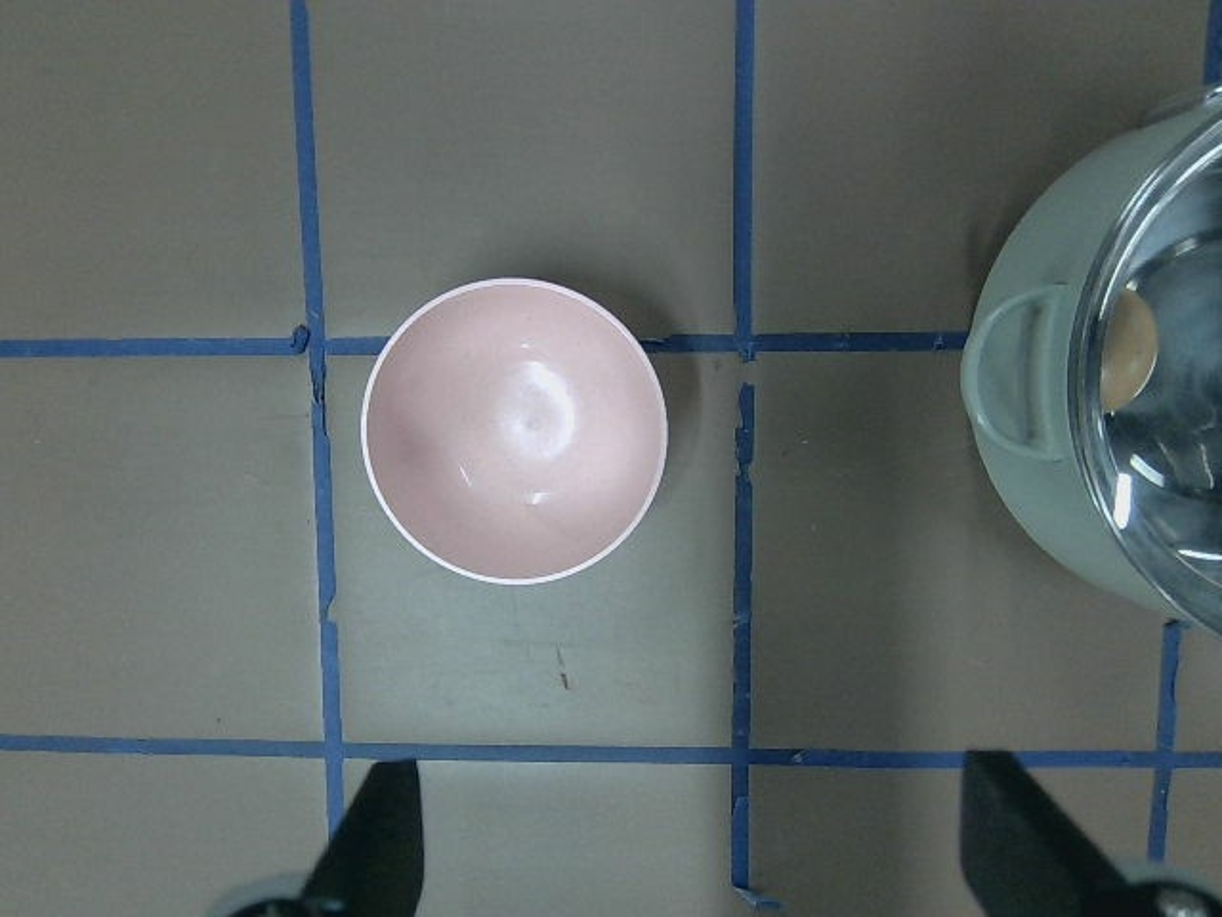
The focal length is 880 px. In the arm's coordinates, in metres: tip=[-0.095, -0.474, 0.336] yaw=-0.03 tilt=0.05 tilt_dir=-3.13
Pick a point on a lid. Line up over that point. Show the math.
Lid: pixel (1148, 386)
Going straight down, the gripper lands at: (669, 498)
Offset right in the image ≈ 0.237 m
Offset up in the image ≈ 0.062 m
Image right, in the arm's axes = (cos(yaw), sin(yaw)) = (cos(-0.03), sin(-0.03)) = (1.000, -0.030)
Image up, in the arm's axes = (-sin(yaw), cos(yaw)) = (0.030, 1.000)
Move = offset right · image right + offset up · image up = 0.237 · (1.000, -0.030) + 0.062 · (0.030, 1.000) = (0.239, 0.055) m
Goal = tip + move = (-0.095, -0.474) + (0.239, 0.055) = (0.144, -0.419) m
Distance to move = √(0.239² + 0.055²) = 0.245 m
Lined up before moving (within 0.02 m)? 0.245 ≥ 0.02, so no
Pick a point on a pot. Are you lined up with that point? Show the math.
Pot: pixel (1093, 354)
Going straight down, the gripper lands at: (669, 498)
Offset right in the image ≈ 0.168 m
Offset up in the image ≈ 0.078 m
Image right, in the arm's axes = (cos(yaw), sin(yaw)) = (cos(-0.03), sin(-0.03)) = (1.000, -0.030)
Image up, in the arm's axes = (-sin(yaw), cos(yaw)) = (0.030, 1.000)
Move = offset right · image right + offset up · image up = 0.168 · (1.000, -0.030) + 0.078 · (0.030, 1.000) = (0.170, 0.073) m
Goal = tip + move = (-0.095, -0.474) + (0.170, 0.073) = (0.075, -0.401) m
Distance to move = √(0.170² + 0.073²) = 0.185 m
Lined up (within 0.02 m)? 0.185 ≥ 0.02, so no
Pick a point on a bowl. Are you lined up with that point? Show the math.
Bowl: pixel (516, 409)
Going straight down, the gripper lands at: (669, 498)
Offset right in the image ≈ -0.085 m
Offset up in the image ≈ 0.050 m
Image right, in the arm's axes = (cos(yaw), sin(yaw)) = (cos(-0.03), sin(-0.03)) = (1.000, -0.030)
Image up, in the arm's axes = (-sin(yaw), cos(yaw)) = (0.030, 1.000)
Move = offset right · image right + offset up · image up = -0.085 · (1.000, -0.030) + 0.050 · (0.030, 1.000) = (-0.084, 0.053) m
Goal = tip + move = (-0.095, -0.474) + (-0.084, 0.053) = (-0.179, -0.421) m
Distance to move = √((-0.084)² + 0.053²) = 0.099 m
Lined up (within 0.02 m)? 0.099 ≥ 0.02, so no
